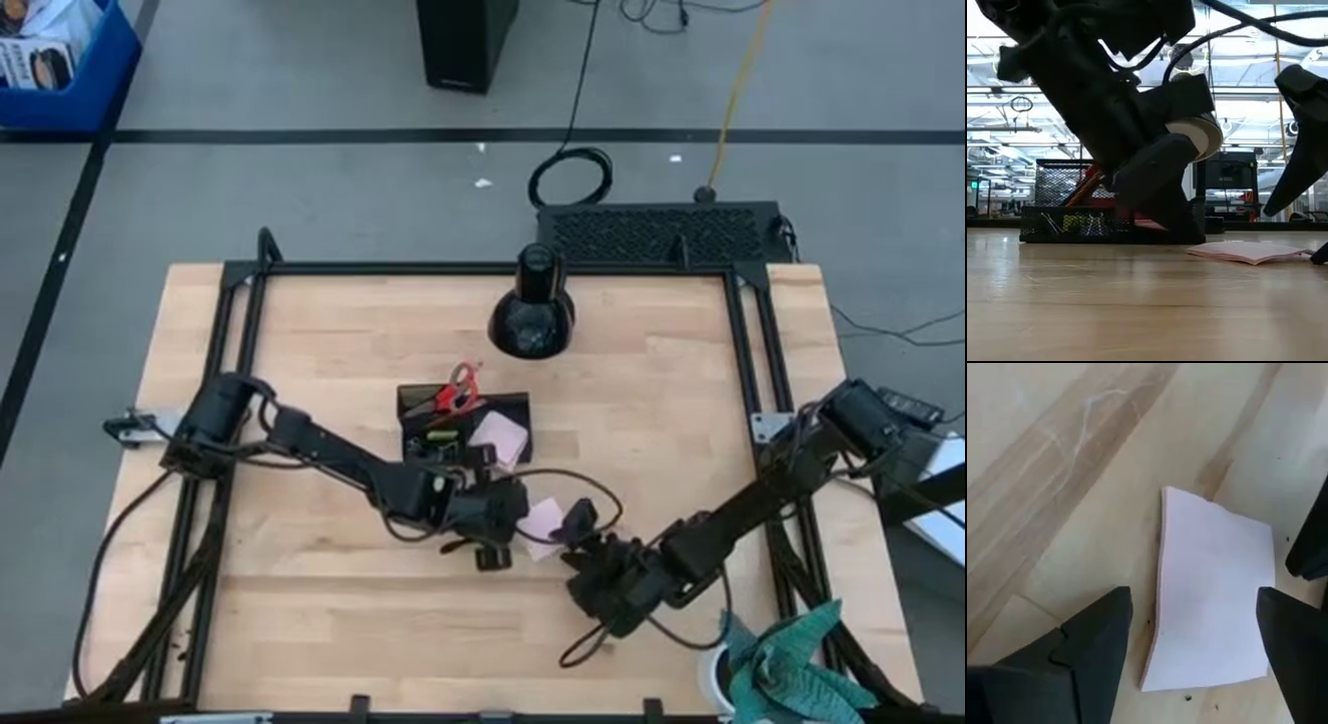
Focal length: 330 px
Lining my fingers up with the sheet at 1214,594 takes a sideways move of 1.1 cm to the right.
For the fingertips to be even with the sheet at 1214,594, the arm must advance 1.8 cm.
